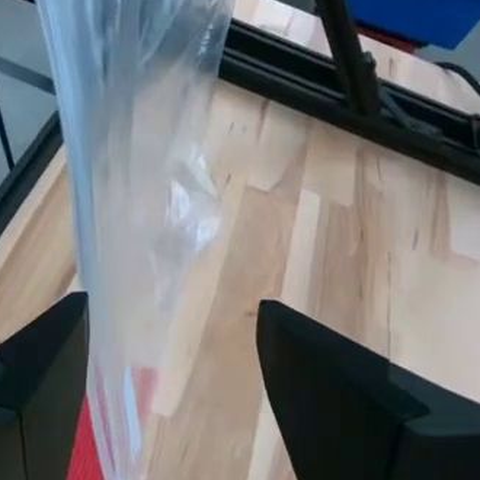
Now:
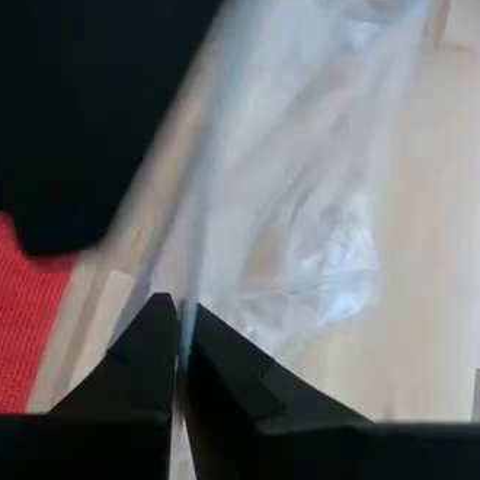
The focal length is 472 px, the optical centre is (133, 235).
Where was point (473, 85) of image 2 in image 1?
out of view
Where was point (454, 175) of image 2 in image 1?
out of view
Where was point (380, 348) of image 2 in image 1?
out of view
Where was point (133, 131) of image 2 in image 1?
moved
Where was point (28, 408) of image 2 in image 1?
out of view
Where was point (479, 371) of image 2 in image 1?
out of view
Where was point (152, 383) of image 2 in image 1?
on the gripper
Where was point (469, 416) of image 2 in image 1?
out of view
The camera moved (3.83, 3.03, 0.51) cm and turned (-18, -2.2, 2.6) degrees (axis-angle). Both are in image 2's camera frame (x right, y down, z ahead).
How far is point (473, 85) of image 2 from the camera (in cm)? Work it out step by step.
Same point in image 1: out of view, so can't triangulate
Depth by eye ~ 33.5 cm
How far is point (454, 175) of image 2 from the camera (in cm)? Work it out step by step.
Same point in image 1: out of view, so can't triangulate
Depth by eye ~ 31.0 cm
